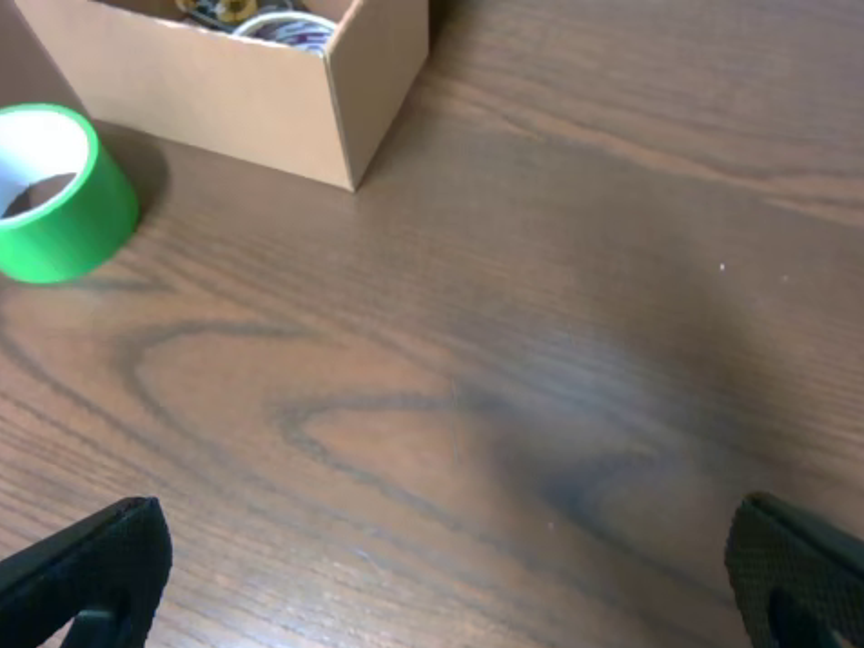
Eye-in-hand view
From the wrist cam's point of view, where is the green roll at (28, 144) relative to the gripper's aim, horizontally and vertically in cm?
=> left by 24.4 centimetres and up by 2.6 centimetres
How far in front of the tool tip does the green roll at (28, 144) sit along the gripper's axis, ignoring sideways offset in cm?
=> approx. 27.7 centimetres
